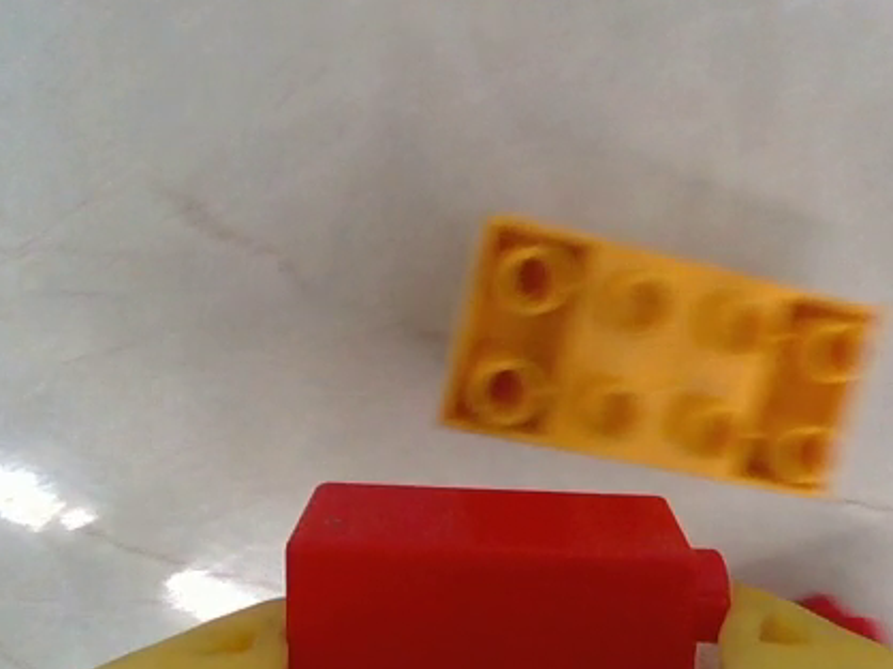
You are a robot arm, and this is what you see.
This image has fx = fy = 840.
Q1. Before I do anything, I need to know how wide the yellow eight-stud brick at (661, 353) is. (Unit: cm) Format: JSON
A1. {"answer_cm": 3.1}

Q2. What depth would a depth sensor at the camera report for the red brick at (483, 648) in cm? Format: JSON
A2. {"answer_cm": 7.2}

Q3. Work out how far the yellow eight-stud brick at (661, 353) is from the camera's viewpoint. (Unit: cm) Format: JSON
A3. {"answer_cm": 12.4}

